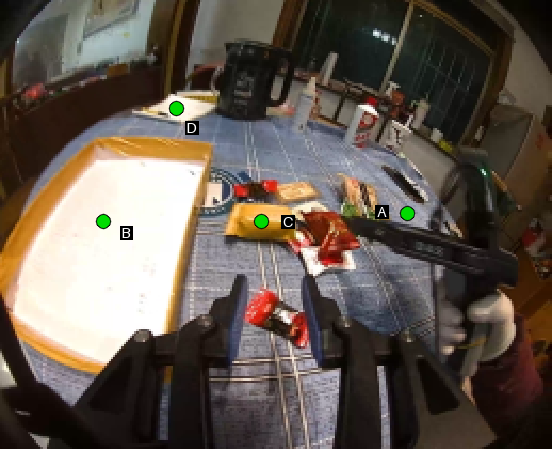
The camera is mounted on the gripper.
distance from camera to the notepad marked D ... 49 cm
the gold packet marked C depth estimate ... 23 cm
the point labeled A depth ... 40 cm
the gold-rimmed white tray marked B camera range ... 20 cm
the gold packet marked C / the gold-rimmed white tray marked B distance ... 20 cm
